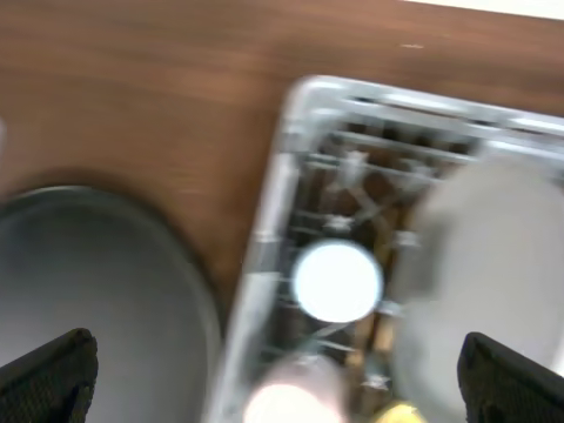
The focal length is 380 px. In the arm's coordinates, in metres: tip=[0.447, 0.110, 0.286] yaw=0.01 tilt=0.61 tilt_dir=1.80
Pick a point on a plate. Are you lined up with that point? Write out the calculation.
Plate: at (503, 270)
Where the gripper would land if lowered vertically: (315, 301)
Error right in the image ≈ 0.120 m
Error up in the image ≈ 0.022 m
Image right, in the arm's axes = (cos(yaw), sin(yaw)) = (cos(0.01), sin(0.01)) = (1.000, 0.010)
Image up, in the arm's axes = (-sin(yaw), cos(yaw)) = (-0.010, 1.000)
Move = error right × image right + error up × image up = 0.120 × (1.000, 0.010) + 0.022 × (-0.010, 1.000) = (0.120, 0.023) m
Target = tip + move = (0.447, 0.110) + (0.120, 0.023) = (0.567, 0.133) m
Distance to move = √(0.120² + 0.023²) = 0.122 m
Lined up (within 0.02 m)? 0.122 ≥ 0.02, so no
